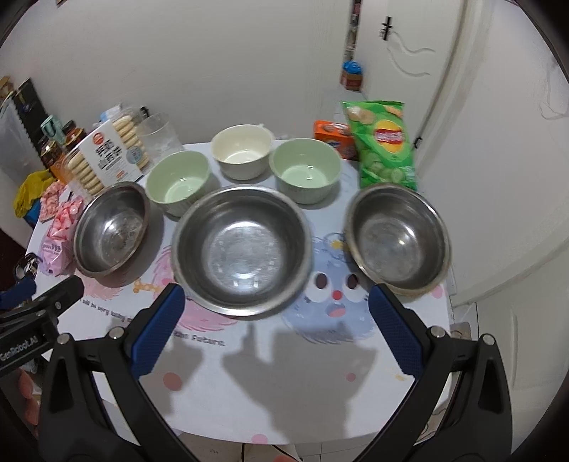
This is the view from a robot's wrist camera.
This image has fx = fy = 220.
- Need depth of the spot at pixel (169, 79) from the camera.
- 74.8 cm.
- For this image, determine the depth of the spot at pixel (319, 345).
- 24.3 cm.
- need distance the spot at pixel (267, 111) to the spot at pixel (264, 392)
- 103.8 cm.
- Say the depth of the spot at pixel (163, 233).
- 32.9 cm.
- Let me know the depth of the spot at pixel (264, 392).
- 21.1 cm.
- Which of the two, the spot at pixel (164, 128) or the spot at pixel (267, 111), is further from the camera?
- The spot at pixel (267, 111).
- Is distance camera to the spot at pixel (349, 214) smaller than 10 cm?
- No.
